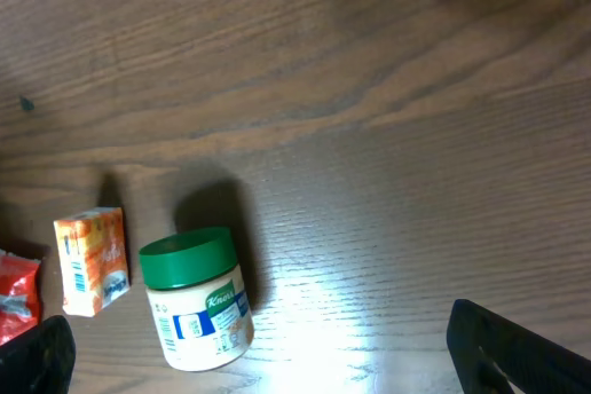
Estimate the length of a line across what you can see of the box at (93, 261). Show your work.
Physical size ~ 4.8 cm
Edges: (61, 265), (124, 258)
Apparent size = sqrt((124 - 61)**2 + (265 - 258)**2) = 63 px
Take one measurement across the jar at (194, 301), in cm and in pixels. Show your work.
Physical size ~ 6.1 cm
Edges: (152, 312), (244, 289)
Apparent size = sqrt((244 - 152)**2 + (312 - 289)**2) = 95 px
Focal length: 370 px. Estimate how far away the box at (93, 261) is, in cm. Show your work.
Distance = focal length * physical size / apparent size = 370 * 4.8 / 63 = 28.2 cm
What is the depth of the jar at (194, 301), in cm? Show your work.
Distance = focal length * physical size / apparent size = 370 * 6.1 / 95 = 23.8 cm
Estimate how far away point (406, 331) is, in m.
0.26
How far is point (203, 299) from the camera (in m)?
0.23
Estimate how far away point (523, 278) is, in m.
0.23
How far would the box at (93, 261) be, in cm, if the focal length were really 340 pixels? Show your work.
Distance = focal length * physical size / apparent size = 340 * 4.8 / 63 = 25.9 cm
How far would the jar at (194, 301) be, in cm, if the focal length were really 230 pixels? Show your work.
Distance = focal length * physical size / apparent size = 230 * 6.1 / 95 = 14.8 cm
